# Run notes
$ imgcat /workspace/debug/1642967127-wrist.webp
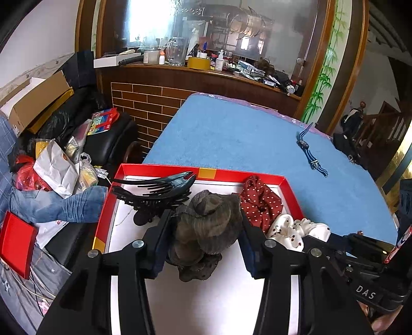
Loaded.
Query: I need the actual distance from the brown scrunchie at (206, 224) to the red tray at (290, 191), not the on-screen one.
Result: about 19.8 cm
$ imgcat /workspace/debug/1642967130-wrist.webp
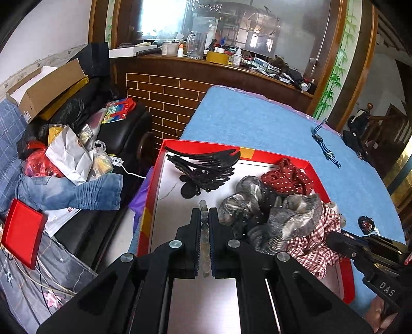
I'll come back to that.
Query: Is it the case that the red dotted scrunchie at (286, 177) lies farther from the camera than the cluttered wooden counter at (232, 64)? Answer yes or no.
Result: no
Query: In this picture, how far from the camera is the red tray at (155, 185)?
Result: about 17.3 cm
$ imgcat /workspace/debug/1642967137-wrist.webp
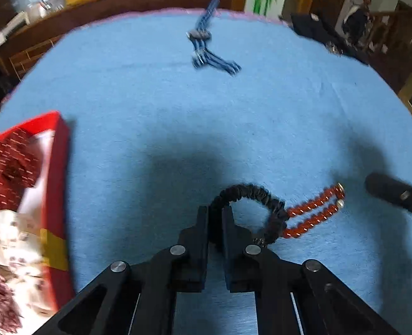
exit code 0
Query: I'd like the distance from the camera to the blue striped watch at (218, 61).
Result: about 23.1 cm
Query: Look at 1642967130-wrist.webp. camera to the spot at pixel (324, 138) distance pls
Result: about 45.8 cm
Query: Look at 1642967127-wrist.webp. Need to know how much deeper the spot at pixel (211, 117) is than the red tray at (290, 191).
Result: about 19.6 cm
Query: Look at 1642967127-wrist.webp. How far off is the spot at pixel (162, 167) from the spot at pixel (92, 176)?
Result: about 58.2 cm
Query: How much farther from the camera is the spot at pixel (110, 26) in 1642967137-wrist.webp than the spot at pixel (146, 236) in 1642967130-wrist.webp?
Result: 20.5 cm
